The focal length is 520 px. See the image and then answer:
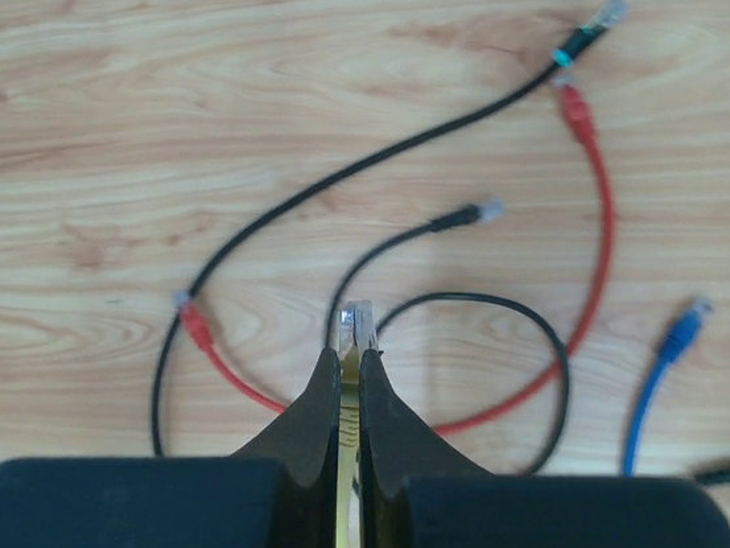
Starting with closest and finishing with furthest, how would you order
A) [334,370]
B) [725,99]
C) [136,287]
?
[334,370] → [725,99] → [136,287]

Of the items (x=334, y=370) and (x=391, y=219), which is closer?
(x=334, y=370)

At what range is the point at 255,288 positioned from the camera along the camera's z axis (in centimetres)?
36.1

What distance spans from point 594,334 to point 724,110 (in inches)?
6.27

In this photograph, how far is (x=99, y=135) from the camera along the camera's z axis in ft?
1.252

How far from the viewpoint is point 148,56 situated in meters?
0.378

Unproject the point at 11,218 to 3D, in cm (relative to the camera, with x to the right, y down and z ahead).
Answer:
(-27.3, -4.3, 39.0)

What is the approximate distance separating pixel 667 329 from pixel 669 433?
0.066 metres

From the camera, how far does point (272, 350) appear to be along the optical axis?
35.8 centimetres

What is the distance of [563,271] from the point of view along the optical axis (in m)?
0.333

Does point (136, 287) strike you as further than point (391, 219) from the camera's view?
Yes

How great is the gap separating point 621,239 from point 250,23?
292 millimetres

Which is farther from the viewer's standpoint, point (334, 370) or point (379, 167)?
point (379, 167)

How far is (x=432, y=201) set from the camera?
13.61 inches

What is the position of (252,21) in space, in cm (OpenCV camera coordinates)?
(-8.0, -17.9, 36.7)

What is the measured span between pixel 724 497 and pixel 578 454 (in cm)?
8.9

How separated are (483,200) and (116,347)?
0.283 metres

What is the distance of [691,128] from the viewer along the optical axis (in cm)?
32.5

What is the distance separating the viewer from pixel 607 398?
327mm

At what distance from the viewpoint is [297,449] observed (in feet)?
0.254

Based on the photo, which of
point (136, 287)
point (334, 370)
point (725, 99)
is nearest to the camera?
point (334, 370)

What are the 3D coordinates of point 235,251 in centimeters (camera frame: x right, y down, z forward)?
(-9.2, -1.6, 36.4)

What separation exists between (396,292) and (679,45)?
23.5cm
